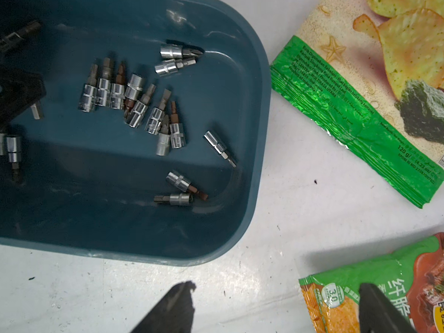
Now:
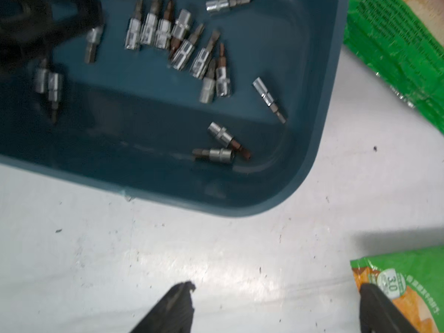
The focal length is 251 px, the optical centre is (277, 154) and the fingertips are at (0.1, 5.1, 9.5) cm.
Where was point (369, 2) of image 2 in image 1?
[299, 63]
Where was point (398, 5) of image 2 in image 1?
[323, 65]
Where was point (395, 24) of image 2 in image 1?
[322, 81]
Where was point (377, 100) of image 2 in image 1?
[314, 141]
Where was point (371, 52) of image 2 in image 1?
[305, 103]
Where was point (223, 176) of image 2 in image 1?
[184, 218]
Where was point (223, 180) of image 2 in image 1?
[184, 221]
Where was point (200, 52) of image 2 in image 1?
[153, 111]
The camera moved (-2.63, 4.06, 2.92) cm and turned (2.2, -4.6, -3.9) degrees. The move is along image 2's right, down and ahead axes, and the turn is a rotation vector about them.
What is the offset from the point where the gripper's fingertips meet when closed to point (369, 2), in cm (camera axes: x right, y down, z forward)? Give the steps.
Same point in image 1: (299, 63)
Lens distortion: small
Without the rotation = (299, 63) rotated by (-2.2, 4.6, 3.9) degrees = (325, 75)
Parallax in y = 75 − 2 = 73 px
Pixels from centre = 75 − 154 = -79 px
Depth = (focal length × move down − pixels from centre × move ahead) / parallax = (251 × 4.06 − (-79) × 2.92) / 73 = (1019.06 − (-230.68)) / 73 = 1249.74 / 73 = 17.1 cm
Right of the camera ≈ 6.3 cm
Down from the camera ≈ -9.7 cm
Offset = (right, down, depth) − fingertips = (6.3, -9.7, 17.1) − (0.1, 5.1, 9.5) = (6.2, -14.8, 7.6) cm
If I closed now, would that point be between the fingertips? no
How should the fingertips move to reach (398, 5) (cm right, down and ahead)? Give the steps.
Same point in image 1: (323, 65)
Lens distortion: small
Without the rotation = (323, 65) rotated by (-2.2, 4.6, 3.9) degrees = (349, 78)
Parallax in y = 78 − 5 = 73 px
Pixels from centre = 78 − 154 = -76 px
Depth = (focal length × move down − pixels from centre × move ahead) / parallax = (251 × 4.06 − (-76) × 2.92) / 73 = (1019.06 − (-221.92)) / 73 = 1240.98 / 73 = 17.0 cm
Right of the camera ≈ 8.2 cm
Down from the camera ≈ -9.4 cm
Offset = (right, down, depth) − fingertips = (8.2, -9.4, 17.0) − (0.1, 5.1, 9.5) = (8.1, -14.5, 7.5) cm
If I closed now, would that point be between the fingertips? no
